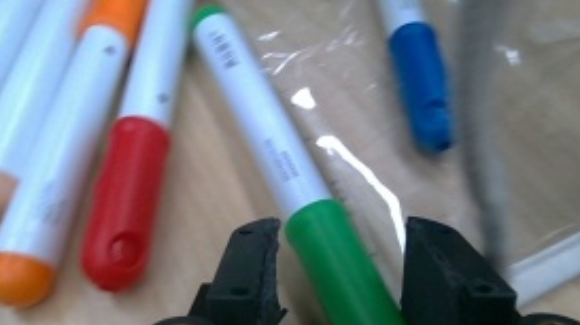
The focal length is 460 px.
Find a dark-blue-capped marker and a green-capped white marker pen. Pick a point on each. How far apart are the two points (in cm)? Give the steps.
Dark-blue-capped marker: at (421, 77), depth ≈ 15.0 cm
Green-capped white marker pen: at (355, 296), depth ≈ 11.0 cm
Gap in the image plane ≈ 7.0 cm
Depth gap = 15.0 - 11.0 = 4.0 cm
Straight-line distance = √(gap in the image plane² + depth gap²) = √(7.0² + 4.0²) = 8.1 cm
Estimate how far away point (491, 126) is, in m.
0.159
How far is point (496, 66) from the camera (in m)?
0.175
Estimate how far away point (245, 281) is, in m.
0.074
